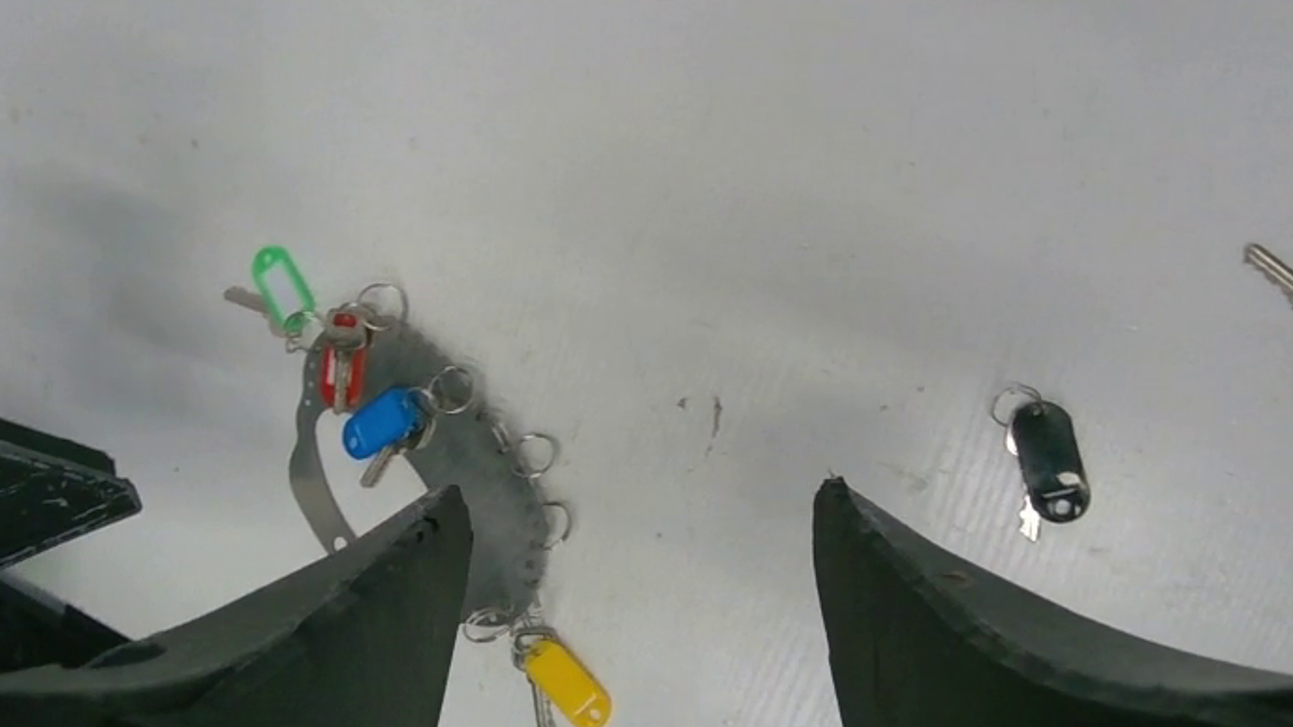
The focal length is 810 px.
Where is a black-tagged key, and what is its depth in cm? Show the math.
Position in the image: (1040, 423)
Opposite edges: (1034, 401), (1065, 521)
Apparent size = √((1065 - 1034)² + (521 - 401)²) = 124 px
Actual size ≈ 4.8 cm
Distance = focal length · actual size / apparent size = 810 · 4.8 / 124 = 31.4 cm
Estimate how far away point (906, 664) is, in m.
0.095
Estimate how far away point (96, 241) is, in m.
0.452
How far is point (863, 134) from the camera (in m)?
0.337
